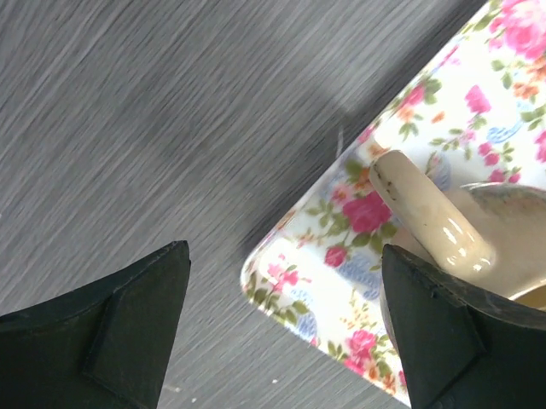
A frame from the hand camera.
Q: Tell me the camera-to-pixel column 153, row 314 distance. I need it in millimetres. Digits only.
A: 114
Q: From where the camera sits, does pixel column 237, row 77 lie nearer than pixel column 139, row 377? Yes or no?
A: no
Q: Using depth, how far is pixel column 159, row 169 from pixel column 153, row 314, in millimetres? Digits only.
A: 91
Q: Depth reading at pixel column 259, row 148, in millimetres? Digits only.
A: 184
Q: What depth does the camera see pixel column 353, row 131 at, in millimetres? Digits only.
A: 183
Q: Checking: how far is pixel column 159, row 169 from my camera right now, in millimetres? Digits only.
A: 186
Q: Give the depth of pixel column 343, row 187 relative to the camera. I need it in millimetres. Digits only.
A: 190
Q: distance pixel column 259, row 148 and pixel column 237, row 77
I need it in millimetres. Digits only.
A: 35
